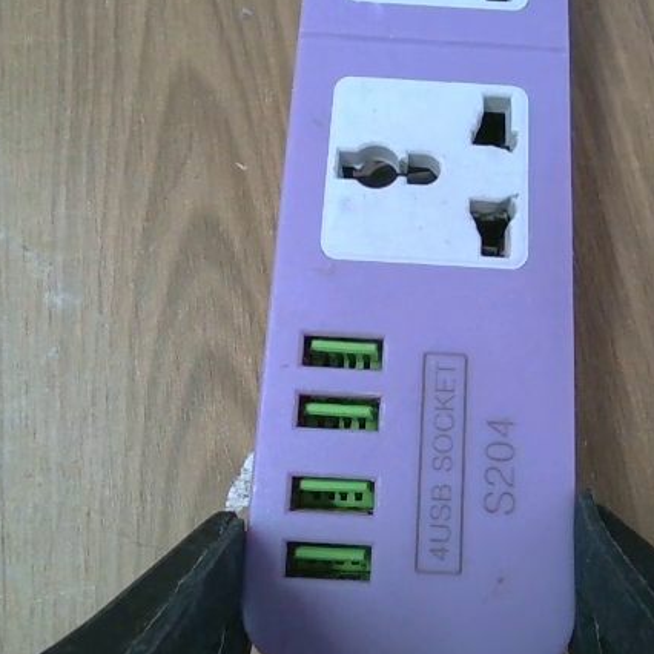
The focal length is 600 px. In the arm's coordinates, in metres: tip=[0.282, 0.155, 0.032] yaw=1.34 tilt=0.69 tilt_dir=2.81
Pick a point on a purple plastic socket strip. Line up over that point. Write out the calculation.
Purple plastic socket strip: pixel (458, 594)
Going straight down, the gripper lands at: (407, 543)
Gap right in the picture: about 0.007 m
Gap up in the picture: about -0.007 m
Picture right, in the arm's axes = (cos(yaw), sin(yaw)) = (cos(1.34), sin(1.34)) = (0.229, 0.973)
Picture up, in the arm's axes = (-sin(yaw), cos(yaw)) = (-0.973, 0.229)
Move = gap right * picture right + gap up * picture up = 0.007 * (0.229, 0.973) + (-0.007) * (-0.973, 0.229) = (0.008, 0.005) m
Goal = tip + move = (0.282, 0.155) + (0.008, 0.005) = (0.290, 0.160) m
Length of the move = sqrt(0.008^2 + 0.005^2) = 0.009 m
Lined up to begin with (within 0.02 m)? 0.009 < 0.02, so yes
